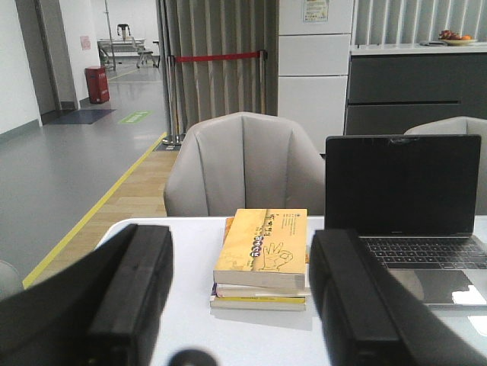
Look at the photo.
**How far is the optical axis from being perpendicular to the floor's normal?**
roughly 24°

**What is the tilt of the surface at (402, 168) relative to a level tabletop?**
roughly 80°

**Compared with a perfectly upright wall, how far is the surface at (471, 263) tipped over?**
roughly 89°

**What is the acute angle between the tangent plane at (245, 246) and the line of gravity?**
roughly 88°

